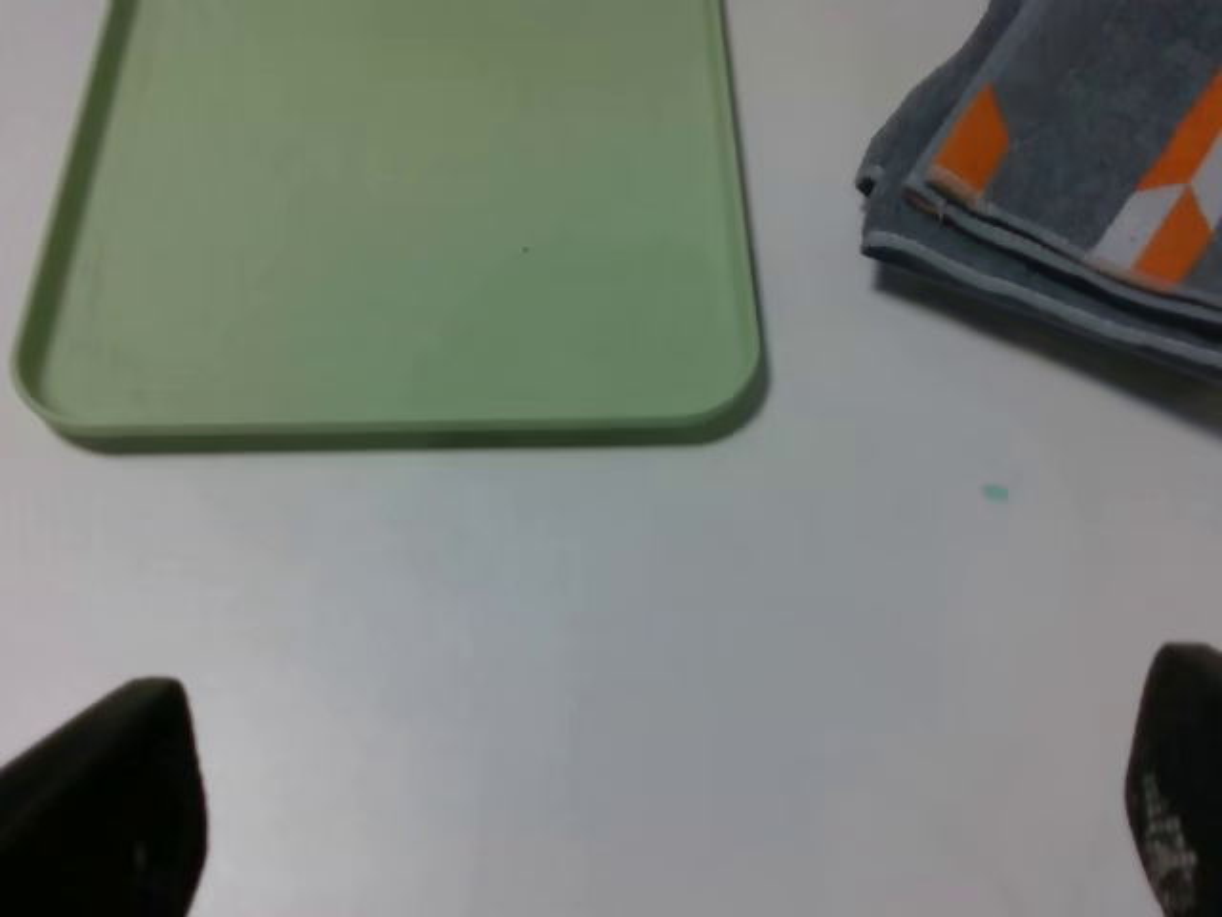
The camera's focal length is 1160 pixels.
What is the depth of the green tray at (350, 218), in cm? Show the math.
True size: about 26.1 cm
Edge pixels: (52, 223), (743, 215)
Size in the image = sqrt((743 - 52)^2 + (223 - 215)^2) = 691 px
Distance from the camera = focal length * true size / size in the image = 1160 * 26.1 / 691 = 43.8 cm
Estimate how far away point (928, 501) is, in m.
0.397
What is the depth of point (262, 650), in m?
0.362
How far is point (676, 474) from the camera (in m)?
0.399
